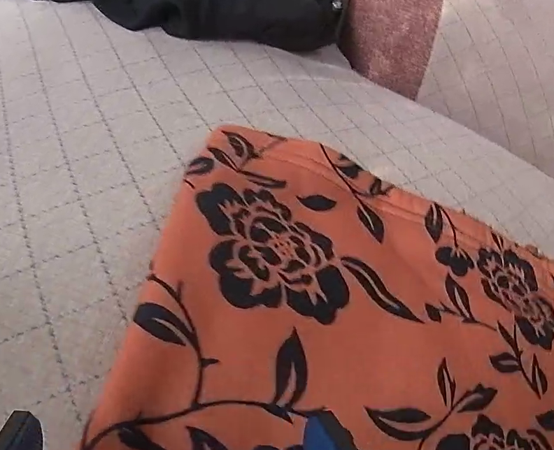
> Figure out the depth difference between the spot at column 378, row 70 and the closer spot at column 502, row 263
Approx. 23.2cm.
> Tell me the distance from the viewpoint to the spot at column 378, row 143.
Approx. 36.3cm.
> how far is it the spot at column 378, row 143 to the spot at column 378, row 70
Approx. 18.0cm.
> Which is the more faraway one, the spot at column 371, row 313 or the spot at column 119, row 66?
The spot at column 119, row 66.
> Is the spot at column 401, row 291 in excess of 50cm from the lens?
No.
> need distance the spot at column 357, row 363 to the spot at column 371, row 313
Approx. 2.8cm.
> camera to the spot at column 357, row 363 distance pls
Approx. 17.4cm.
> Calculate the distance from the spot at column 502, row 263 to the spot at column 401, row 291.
Approx. 10.3cm.
